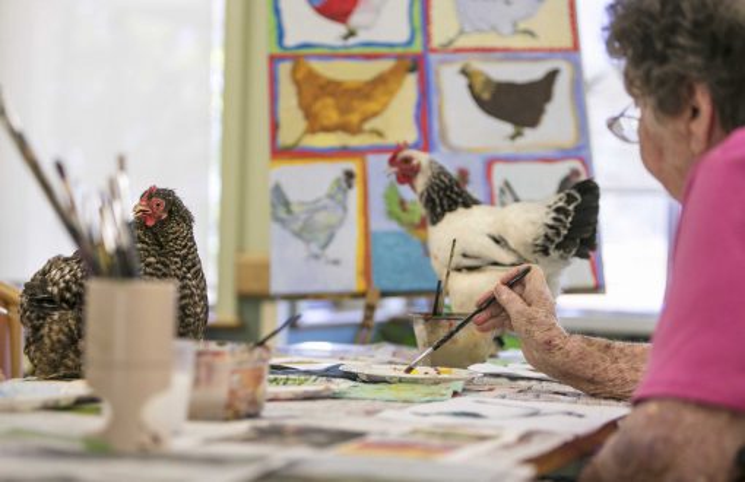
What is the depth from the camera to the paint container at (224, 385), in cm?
168.7
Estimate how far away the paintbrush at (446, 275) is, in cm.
252.9
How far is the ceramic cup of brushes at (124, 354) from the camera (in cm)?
138.2
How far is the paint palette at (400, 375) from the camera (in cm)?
204.0
